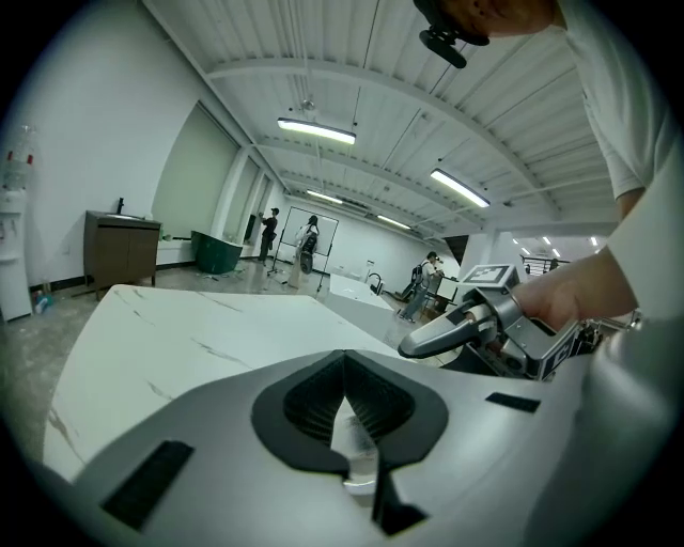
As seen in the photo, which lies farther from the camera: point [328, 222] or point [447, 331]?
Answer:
Point [328, 222]
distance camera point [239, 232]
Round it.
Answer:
4.0 m
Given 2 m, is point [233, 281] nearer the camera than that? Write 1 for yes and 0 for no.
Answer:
0
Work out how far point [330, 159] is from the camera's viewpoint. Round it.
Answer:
3.0 m
